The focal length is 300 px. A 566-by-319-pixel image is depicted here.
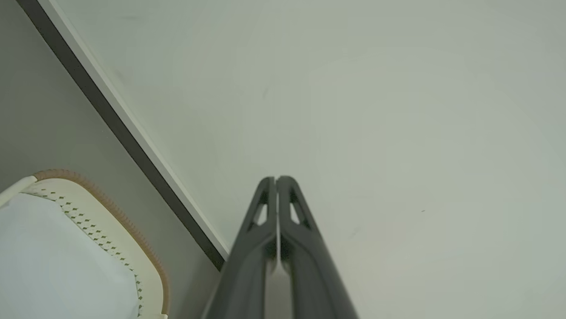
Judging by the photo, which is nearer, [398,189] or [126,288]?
[126,288]

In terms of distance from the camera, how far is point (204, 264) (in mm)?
826

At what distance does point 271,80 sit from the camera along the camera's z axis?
0.566 metres

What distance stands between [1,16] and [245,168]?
0.529 meters

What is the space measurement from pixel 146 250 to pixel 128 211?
200 millimetres

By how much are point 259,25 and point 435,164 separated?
45.4 cm

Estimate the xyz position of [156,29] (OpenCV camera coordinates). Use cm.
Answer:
(-23.1, -23.8, 53.0)

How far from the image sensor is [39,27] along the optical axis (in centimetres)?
53.2

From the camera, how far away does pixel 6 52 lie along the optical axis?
46.8 centimetres

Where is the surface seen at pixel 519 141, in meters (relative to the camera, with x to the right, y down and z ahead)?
(0.465, -0.035, 0.589)

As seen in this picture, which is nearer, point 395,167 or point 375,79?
point 375,79

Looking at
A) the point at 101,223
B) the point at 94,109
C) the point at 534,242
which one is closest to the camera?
the point at 101,223

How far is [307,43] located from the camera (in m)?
0.525

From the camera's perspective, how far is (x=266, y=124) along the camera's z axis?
616 millimetres

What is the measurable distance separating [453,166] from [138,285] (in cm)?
65.5

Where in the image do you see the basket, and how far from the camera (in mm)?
(148, 270), 485 mm

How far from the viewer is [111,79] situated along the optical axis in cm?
58.8

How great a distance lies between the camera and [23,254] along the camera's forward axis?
35.8cm
